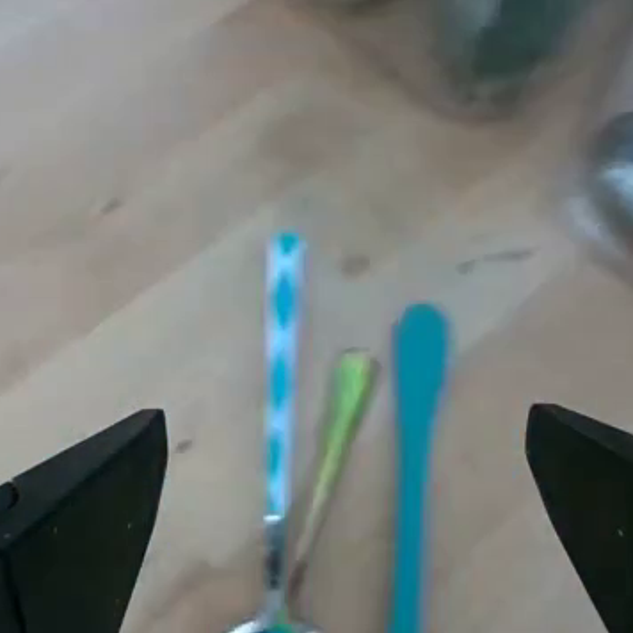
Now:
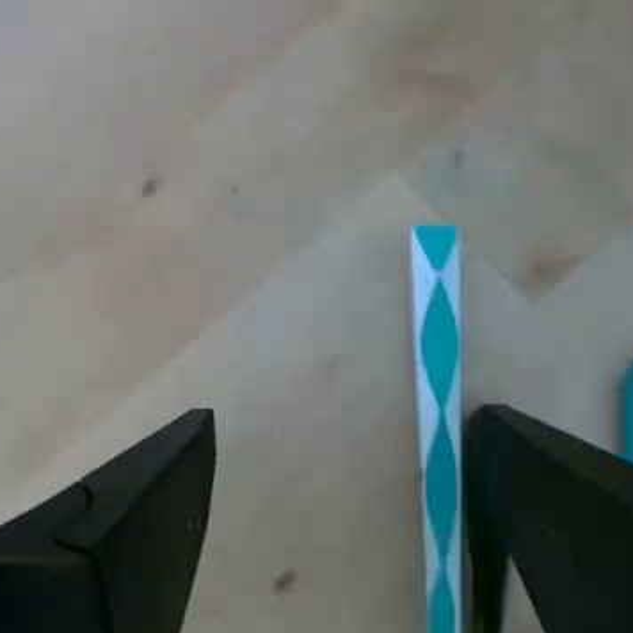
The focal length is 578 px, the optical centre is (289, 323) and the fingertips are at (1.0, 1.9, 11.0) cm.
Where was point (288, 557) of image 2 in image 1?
[187, 431]
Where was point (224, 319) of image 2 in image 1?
[152, 288]
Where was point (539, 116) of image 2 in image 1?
[354, 179]
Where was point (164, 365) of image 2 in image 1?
[110, 314]
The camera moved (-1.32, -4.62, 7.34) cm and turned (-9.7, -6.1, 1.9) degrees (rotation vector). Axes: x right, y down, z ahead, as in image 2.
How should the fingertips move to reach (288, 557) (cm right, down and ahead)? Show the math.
Match in image 1: (187, 431)
Lens distortion: small
With the camera's turn undone = (187, 431) rotated by (9.7, 6.1, -1.9) degrees = (253, 333)
Parallax in y = 333 - 557 = -224 px
Pixels from centre = 333 - 323 = 10 px
Depth = (focal length × move down - pixels from centre × move ahead) / parallax = (578 × (-4.62) - 10 × 7.34) / (-224) = (-2670.36 - 73.4) / (-224) = -2743.76 / (-224) = 12.2 cm
Right of the camera = (x - centre x) × depth / focal length = (288 - 289) × 12.2 / 578 = 0.0 cm
Down from the camera = (y - centre y) × depth / focal length = (557 - 323) × 12.2 / 578 = 4.9 cm
From the fingertips = (right, down, depth) - fingertips = (0.0, 4.9, 12.2) - (1.0, 1.9, 11.0) = (-1.0, 3.0, 1.2) cm
Between the fingers? no
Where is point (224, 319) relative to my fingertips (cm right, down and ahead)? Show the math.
Match in image 1: (152, 288)
Lens distortion: small
With the camera's turn undone = (152, 288) rotated by (9.7, 6.1, -1.9) degrees = (211, 193)
Parallax in y = 193 - 319 = -126 px
Pixels from centre = 193 - 323 = -130 px
Depth = (focal length × move down - pixels from centre × move ahead) / parallax = (578 × (-4.62) - (-130) × 7.34) / (-126) = (-2670.36 - (-954.2)) / (-126) = -1716.16 / (-126) = 13.6 cm
Right of the camera = (x - centre x) × depth / focal length = (224 - 289) × 13.6 / 578 = -1.5 cm
Down from the camera = (y - centre y) × depth / focal length = (319 - 323) × 13.6 / 578 = -0.1 cm
From the fingertips = (right, down, depth) - fingertips = (-1.5, -0.1, 13.6) - (1.0, 1.9, 11.0) = (-2.5, -2.0, 2.6) cm
Between the fingers? no
